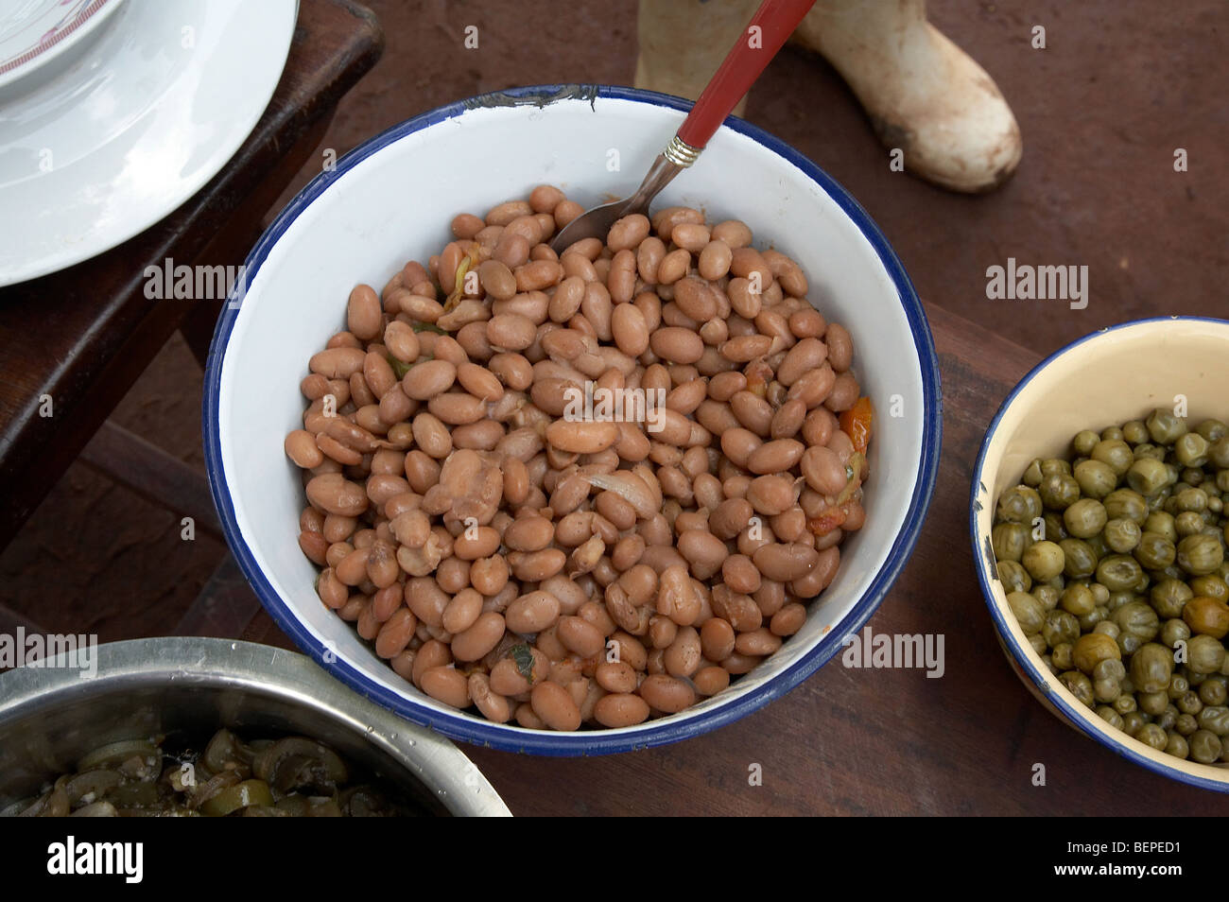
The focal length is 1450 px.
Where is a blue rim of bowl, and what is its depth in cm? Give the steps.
Position in the image: (595, 737)
Edges: (208, 472), (939, 435)
Apparent span = sqrt((939 - 208)^2 + (472 - 435)^2) = 732 px
Actual span: about 20.6 cm
Depth = focal length * actual span / apparent span = 1450 * 20.6 / 732 = 40.8 cm
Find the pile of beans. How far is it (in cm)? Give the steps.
Position in the image: (580, 500)
Edges: (300, 535), (865, 402)
Apparent span = sqrt((865 - 300)^2 + (535 - 402)^2) = 580 px
Actual span: about 18.0 cm
Depth = focal length * actual span / apparent span = 1450 * 18.0 / 580 = 45.0 cm
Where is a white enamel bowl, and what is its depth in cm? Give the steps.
Position in the image: (416, 224)
Edges: (214, 352), (932, 352)
Apparent span = 932 - 214 = 718 px
Actual span: about 22.5 cm
Depth = focal length * actual span / apparent span = 1450 * 22.5 / 718 = 45.4 cm
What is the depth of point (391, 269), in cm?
49.4
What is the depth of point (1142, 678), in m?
0.447
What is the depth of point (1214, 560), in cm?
45.8
